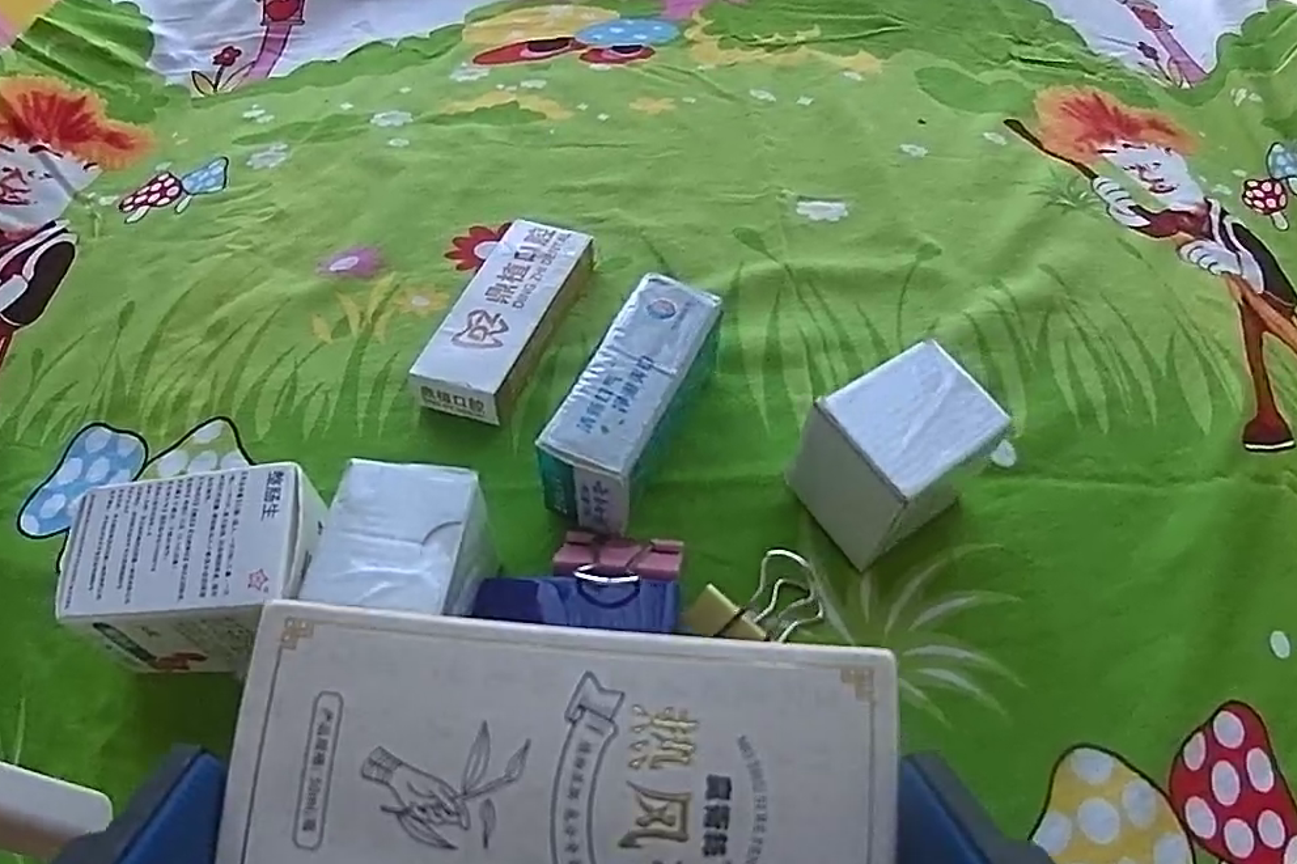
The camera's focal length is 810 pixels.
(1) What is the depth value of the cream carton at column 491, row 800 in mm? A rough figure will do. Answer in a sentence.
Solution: From the viewpoint of this photo, the cream carton at column 491, row 800 is 102mm away.
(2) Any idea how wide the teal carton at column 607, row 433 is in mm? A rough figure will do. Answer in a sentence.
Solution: The estimated width of the teal carton at column 607, row 433 is 28mm.
